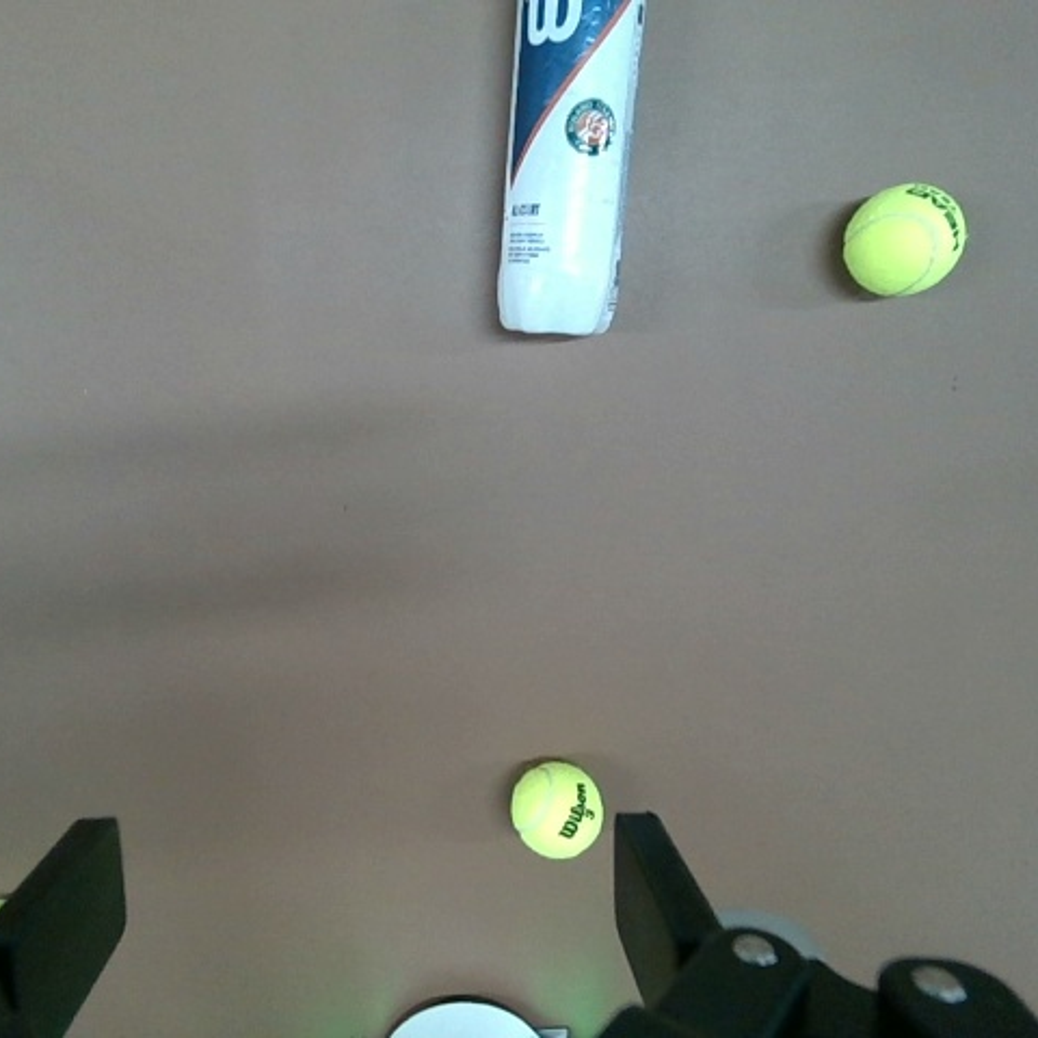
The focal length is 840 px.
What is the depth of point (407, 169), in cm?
54.4
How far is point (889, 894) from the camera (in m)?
0.686
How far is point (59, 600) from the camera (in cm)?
62.2
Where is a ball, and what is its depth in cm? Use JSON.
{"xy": [907, 236], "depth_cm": 49.9}
